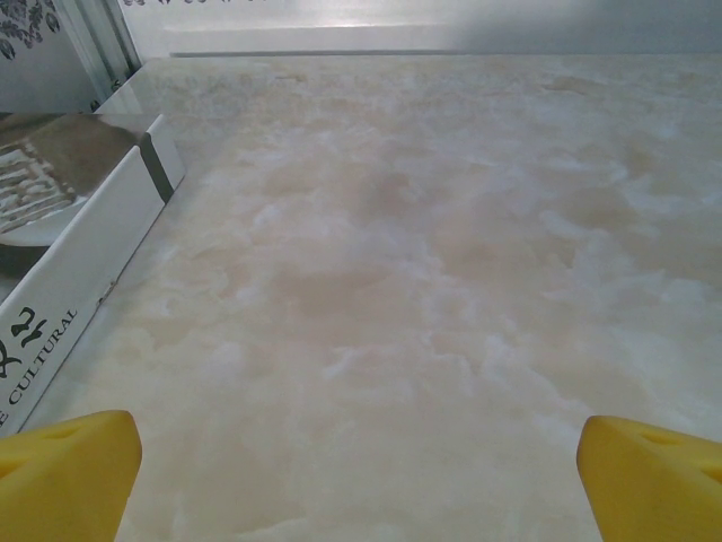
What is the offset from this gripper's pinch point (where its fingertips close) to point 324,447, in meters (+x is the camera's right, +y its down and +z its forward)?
(-0.011, 0.027, 0.064)

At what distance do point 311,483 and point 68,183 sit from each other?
17.9cm

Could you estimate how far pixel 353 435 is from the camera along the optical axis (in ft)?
0.53

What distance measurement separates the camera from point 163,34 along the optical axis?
0.43m

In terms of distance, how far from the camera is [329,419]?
16.5 cm

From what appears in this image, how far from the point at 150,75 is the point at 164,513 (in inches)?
14.75

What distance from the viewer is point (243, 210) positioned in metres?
0.25

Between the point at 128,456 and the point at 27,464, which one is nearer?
the point at 27,464

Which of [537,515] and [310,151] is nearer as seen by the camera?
[537,515]

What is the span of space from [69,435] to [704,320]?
22.4 centimetres

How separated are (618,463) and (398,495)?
8.3cm

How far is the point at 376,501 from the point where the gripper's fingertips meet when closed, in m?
0.07

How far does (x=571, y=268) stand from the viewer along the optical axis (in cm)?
20.7

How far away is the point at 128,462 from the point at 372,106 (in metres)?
0.29

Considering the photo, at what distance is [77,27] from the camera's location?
1.324 feet

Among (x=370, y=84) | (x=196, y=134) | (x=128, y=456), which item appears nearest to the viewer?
(x=128, y=456)

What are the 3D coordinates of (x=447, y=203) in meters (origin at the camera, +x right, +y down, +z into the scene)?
(0.052, -0.039, 0.245)

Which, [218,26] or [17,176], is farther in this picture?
[218,26]

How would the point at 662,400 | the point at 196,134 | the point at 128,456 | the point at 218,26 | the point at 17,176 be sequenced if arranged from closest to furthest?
the point at 128,456 → the point at 662,400 → the point at 17,176 → the point at 196,134 → the point at 218,26

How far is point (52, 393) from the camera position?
17.8cm

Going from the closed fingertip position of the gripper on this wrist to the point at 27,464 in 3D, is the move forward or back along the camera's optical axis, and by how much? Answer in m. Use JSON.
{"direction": "back", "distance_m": 0.026}

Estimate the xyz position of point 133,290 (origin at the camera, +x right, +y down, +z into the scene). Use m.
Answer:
(-0.107, 0.008, 0.215)

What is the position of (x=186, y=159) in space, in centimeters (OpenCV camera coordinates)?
(-11.1, -7.6, 29.3)

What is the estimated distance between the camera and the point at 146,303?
0.688 feet

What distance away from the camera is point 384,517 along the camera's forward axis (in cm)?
14.1

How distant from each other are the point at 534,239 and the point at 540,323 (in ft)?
0.17

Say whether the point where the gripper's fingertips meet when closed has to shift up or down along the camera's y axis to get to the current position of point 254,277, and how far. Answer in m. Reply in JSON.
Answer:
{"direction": "up", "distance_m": 0.033}
